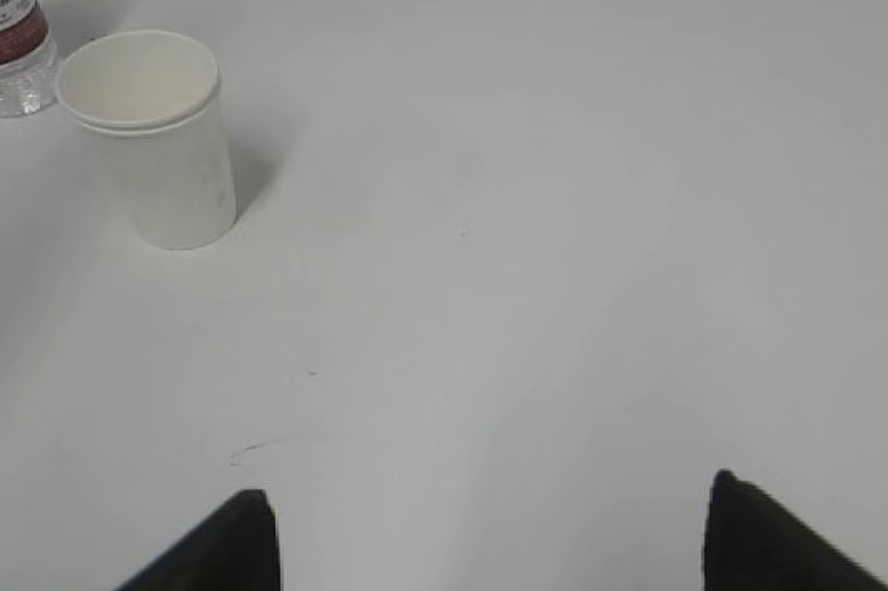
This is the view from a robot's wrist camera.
Pointing the fingers straight at the cup located at (139, 89) calls for a shift of 17.1 cm left and 2.8 cm up.
The axial distance from the jaws to the cup located at (139, 89) is 34.0 cm.
